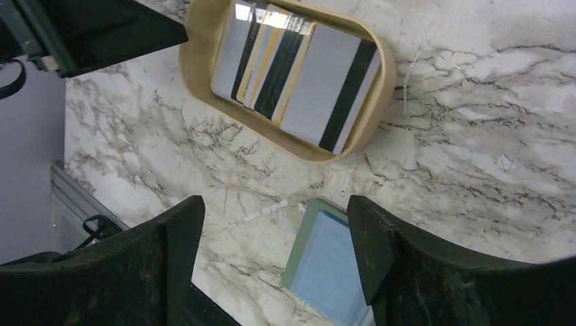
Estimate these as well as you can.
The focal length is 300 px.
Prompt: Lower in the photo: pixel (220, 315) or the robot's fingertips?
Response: Pixel (220, 315).

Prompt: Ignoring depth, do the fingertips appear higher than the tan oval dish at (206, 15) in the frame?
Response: No.

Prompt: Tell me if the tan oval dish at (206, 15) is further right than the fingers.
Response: no

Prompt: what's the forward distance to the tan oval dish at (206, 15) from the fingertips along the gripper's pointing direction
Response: Approx. 189 millimetres.

